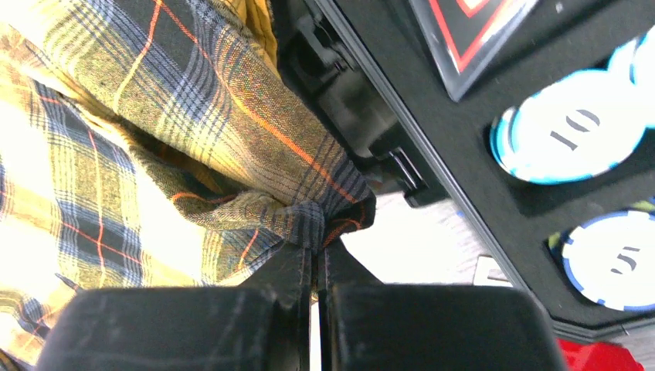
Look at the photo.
Question: How far apart, point to point, are the point at [214, 175] and the case @ [432, 154]?
Answer: The distance is about 9.3 centimeters.

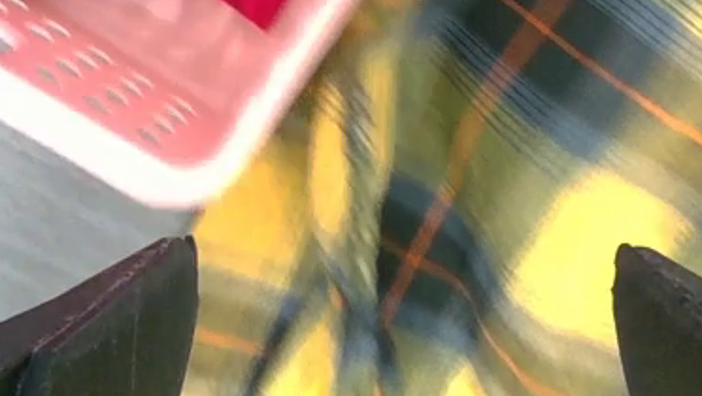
Question: How far apart, point to point, are the point at [146, 176] and the point at [563, 91]?
Answer: The distance is about 12.1 centimeters.

